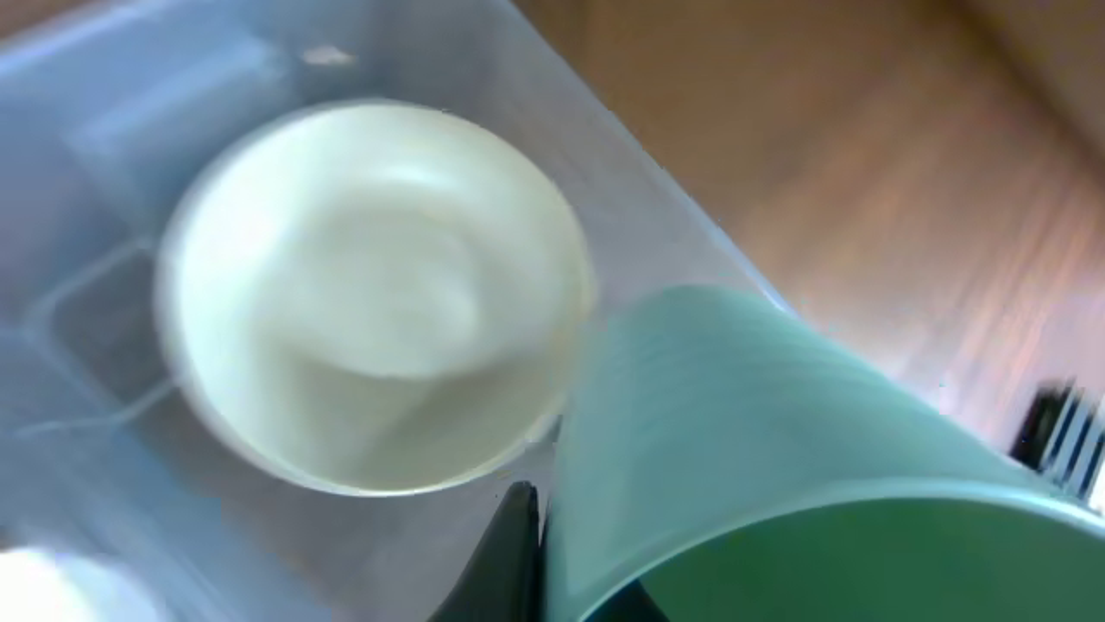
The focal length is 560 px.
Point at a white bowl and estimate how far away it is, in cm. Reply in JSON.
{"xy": [377, 282], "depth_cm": 31.7}
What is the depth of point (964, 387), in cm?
48.3
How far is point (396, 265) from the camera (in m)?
0.323
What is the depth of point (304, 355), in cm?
29.4
